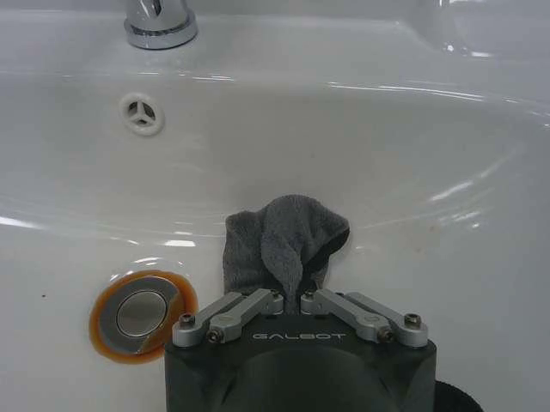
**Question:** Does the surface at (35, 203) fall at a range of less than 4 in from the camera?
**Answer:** nope

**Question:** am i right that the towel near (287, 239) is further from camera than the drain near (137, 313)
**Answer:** nope

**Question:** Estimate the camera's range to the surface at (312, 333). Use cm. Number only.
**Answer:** 12.2

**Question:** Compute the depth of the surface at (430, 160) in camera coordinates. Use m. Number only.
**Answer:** 0.210

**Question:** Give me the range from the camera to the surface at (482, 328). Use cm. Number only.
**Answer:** 21.1

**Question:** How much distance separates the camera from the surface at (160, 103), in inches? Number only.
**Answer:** 8.3

